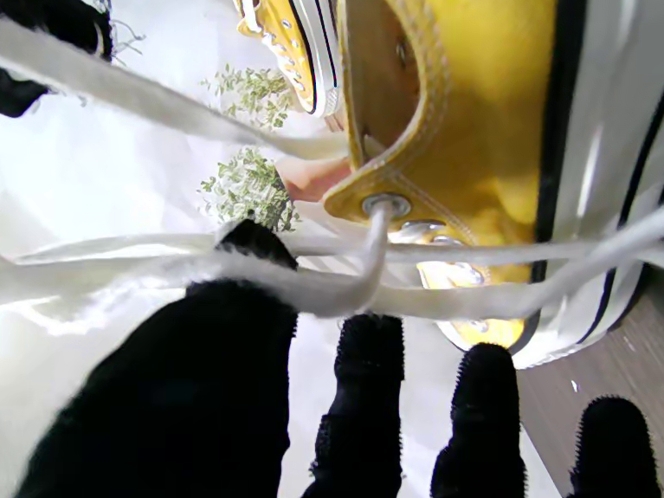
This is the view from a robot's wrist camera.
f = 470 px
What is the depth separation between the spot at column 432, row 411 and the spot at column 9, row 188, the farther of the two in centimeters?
~16.7 centimeters
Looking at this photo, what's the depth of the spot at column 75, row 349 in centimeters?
~53.1 centimeters
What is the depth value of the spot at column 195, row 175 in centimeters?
~56.0 centimeters
